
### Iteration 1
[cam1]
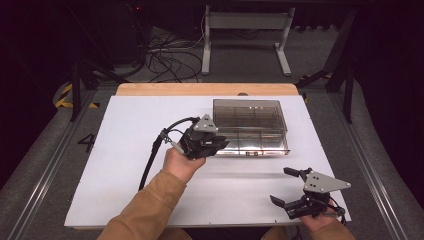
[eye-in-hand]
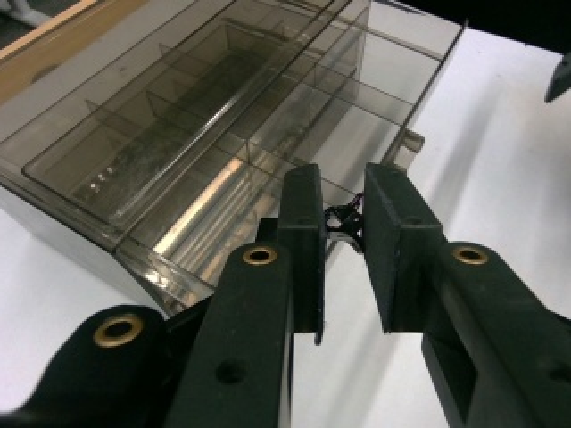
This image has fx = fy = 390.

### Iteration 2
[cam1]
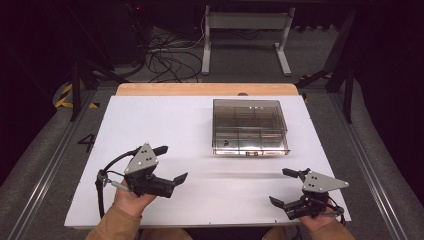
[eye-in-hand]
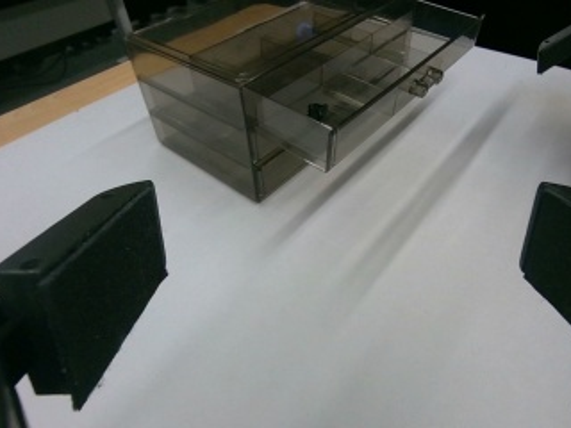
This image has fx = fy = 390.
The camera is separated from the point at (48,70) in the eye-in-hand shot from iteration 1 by 226 mm.
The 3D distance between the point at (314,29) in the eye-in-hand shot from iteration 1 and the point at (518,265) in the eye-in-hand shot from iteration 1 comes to 199 mm.
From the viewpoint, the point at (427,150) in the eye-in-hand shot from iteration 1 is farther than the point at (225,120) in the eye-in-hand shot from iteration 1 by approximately 120 mm.
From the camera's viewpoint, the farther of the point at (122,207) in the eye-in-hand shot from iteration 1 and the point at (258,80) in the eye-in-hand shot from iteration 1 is the point at (258,80) in the eye-in-hand shot from iteration 1.
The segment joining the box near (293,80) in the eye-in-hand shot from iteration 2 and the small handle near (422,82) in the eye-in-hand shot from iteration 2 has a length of 94 mm.
